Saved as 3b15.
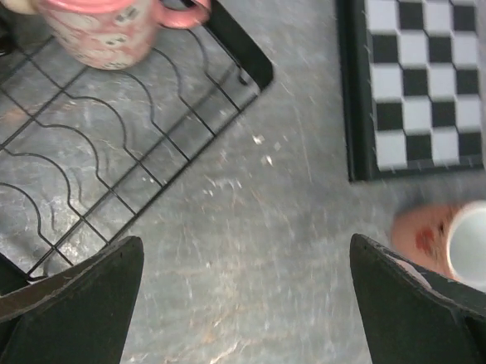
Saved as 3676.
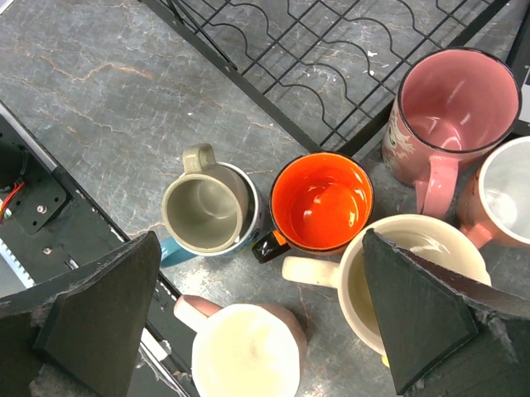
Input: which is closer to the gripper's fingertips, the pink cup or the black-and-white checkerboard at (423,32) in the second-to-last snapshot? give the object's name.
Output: the pink cup
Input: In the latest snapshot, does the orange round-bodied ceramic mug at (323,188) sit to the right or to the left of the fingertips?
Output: right
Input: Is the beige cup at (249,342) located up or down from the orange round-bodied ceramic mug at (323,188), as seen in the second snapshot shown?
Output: down
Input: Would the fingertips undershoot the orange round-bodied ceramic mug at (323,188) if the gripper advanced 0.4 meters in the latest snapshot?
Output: no
